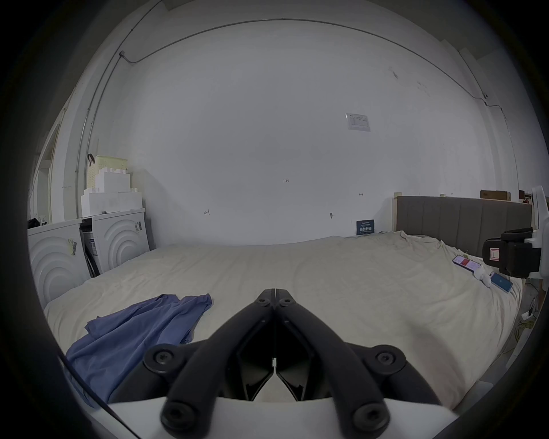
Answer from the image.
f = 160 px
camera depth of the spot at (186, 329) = 11.8 inches
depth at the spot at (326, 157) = 45.7 inches
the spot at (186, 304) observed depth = 14.8 inches
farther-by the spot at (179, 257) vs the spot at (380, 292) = 18.0 inches
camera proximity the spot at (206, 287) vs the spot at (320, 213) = The spot at (206, 287)
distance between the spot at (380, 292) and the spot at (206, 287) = 24.5 inches
